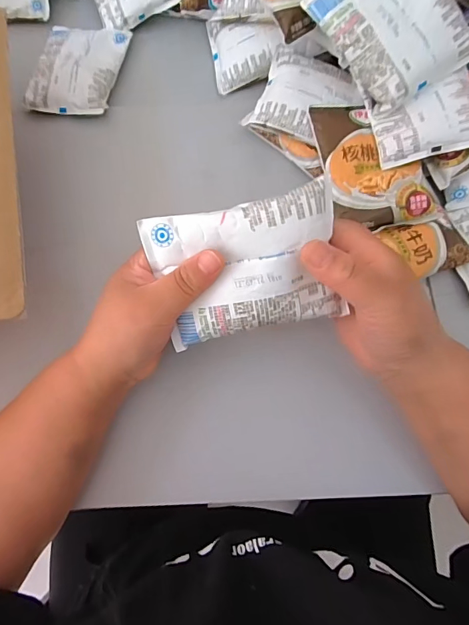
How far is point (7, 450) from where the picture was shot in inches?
10.19

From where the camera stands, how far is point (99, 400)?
28.3 centimetres

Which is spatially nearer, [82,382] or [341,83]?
[82,382]

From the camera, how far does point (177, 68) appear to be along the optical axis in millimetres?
452

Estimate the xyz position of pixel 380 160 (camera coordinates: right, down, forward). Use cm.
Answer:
(12.6, -13.5, 38.2)

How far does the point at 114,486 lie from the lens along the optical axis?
0.319 metres

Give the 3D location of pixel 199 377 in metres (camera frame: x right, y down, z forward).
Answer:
(-0.034, 0.058, 0.364)

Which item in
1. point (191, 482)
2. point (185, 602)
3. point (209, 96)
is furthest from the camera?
point (209, 96)

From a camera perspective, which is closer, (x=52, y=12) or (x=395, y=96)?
(x=395, y=96)

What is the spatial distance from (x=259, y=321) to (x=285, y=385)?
0.108 metres

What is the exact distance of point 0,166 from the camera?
29.5 centimetres

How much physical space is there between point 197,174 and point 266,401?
24.6cm

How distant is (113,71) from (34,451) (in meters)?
0.396

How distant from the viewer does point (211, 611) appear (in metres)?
0.233

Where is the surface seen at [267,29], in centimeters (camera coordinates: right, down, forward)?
(3.1, -29.7, 43.4)

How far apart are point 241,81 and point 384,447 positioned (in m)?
0.392

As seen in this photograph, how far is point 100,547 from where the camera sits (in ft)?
1.636

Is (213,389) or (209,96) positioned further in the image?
(209,96)

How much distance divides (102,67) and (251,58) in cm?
16.1

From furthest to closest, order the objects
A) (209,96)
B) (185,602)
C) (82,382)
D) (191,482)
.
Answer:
1. (209,96)
2. (191,482)
3. (82,382)
4. (185,602)

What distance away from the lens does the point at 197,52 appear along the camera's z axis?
459 millimetres

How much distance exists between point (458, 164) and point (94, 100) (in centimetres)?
35.9

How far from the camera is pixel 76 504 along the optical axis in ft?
0.975
